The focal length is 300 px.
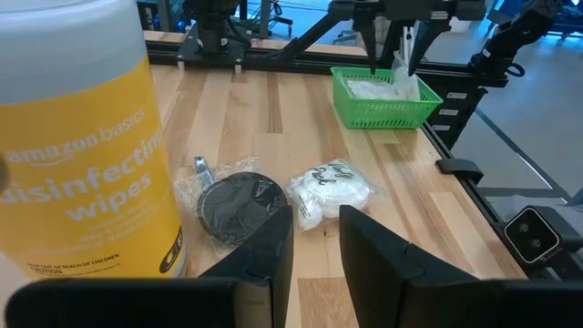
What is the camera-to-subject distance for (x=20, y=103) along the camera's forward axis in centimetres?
11.0

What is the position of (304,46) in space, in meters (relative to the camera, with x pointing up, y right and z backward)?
(0.234, 0.022, -0.573)

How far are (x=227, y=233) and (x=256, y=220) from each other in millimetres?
32

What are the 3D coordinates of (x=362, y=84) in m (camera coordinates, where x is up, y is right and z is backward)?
(0.136, 0.113, -0.485)

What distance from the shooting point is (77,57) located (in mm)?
114

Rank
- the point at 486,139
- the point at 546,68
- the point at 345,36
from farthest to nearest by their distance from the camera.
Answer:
1. the point at 546,68
2. the point at 345,36
3. the point at 486,139

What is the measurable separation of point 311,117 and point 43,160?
385mm

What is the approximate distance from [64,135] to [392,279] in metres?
0.14

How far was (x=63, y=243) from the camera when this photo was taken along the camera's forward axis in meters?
0.15

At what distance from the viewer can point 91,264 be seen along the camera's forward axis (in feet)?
0.56

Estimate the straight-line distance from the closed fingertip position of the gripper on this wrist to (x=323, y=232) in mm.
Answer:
204

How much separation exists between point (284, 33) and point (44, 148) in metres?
3.23

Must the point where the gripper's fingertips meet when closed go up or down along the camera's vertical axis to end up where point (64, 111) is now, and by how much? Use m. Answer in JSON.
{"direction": "up", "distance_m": 0.042}

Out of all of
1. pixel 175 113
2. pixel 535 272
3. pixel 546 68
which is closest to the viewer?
pixel 535 272

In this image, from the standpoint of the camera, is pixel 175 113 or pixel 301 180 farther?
pixel 175 113

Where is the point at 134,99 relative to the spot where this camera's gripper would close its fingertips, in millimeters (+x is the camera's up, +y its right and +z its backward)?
(52, -88, -34)

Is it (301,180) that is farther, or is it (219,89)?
(219,89)

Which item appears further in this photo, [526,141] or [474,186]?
[526,141]

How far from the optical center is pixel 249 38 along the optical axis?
0.62 meters

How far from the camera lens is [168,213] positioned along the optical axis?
0.686ft

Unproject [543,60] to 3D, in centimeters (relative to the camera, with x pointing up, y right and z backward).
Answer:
(131.6, 309.5, -361.3)

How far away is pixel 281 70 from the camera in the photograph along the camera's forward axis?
1.955ft

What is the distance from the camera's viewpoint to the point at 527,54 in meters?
3.74

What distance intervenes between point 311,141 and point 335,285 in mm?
217

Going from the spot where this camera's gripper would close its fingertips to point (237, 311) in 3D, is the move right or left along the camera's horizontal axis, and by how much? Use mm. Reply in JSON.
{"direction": "left", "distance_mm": 17}

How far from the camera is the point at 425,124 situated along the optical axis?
49.7 centimetres

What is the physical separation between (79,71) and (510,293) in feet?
0.48
